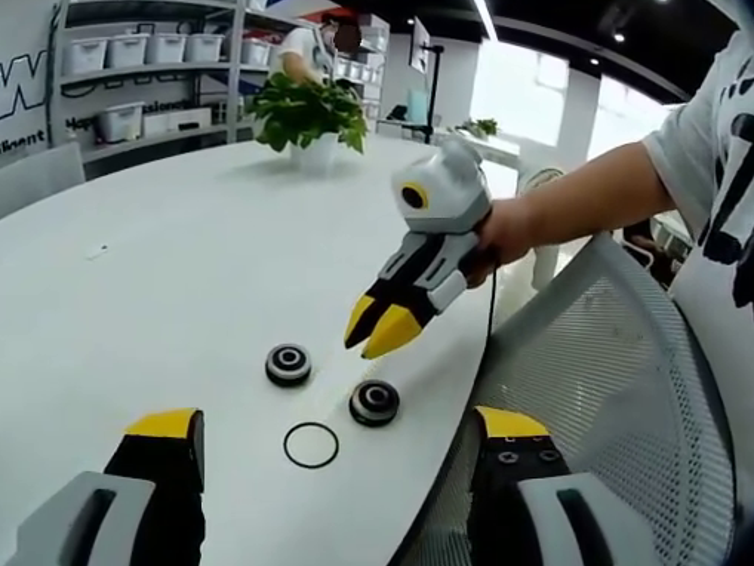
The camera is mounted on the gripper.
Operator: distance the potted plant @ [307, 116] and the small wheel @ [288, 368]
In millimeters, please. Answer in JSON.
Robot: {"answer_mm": 736}
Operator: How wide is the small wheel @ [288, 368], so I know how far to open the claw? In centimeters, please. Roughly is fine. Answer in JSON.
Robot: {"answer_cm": 4}
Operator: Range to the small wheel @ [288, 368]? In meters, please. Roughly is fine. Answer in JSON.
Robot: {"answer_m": 0.27}
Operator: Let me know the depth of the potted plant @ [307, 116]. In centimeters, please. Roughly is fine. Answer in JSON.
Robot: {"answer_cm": 79}
